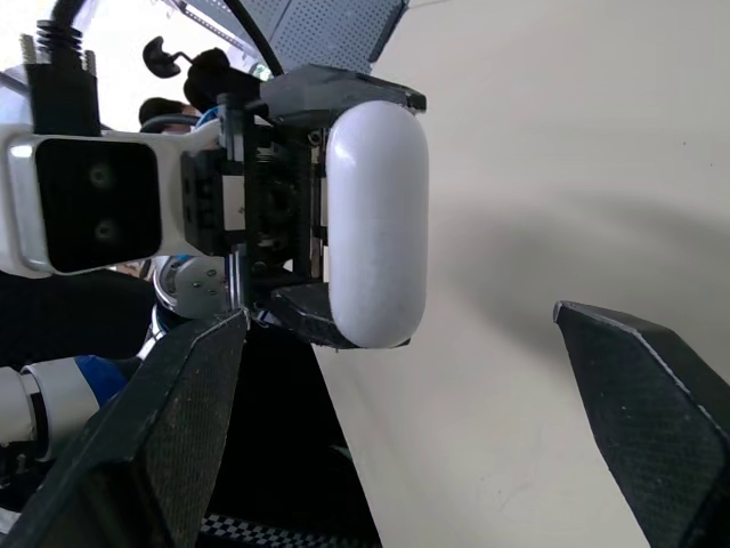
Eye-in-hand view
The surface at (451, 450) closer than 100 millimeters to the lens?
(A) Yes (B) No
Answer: (B) No
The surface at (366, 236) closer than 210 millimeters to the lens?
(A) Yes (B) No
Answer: (A) Yes
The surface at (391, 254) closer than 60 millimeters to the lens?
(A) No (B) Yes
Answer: (A) No
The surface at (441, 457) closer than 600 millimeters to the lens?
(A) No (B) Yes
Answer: (B) Yes
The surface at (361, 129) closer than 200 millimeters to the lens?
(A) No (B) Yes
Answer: (B) Yes
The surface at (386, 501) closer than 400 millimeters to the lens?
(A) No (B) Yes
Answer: (B) Yes
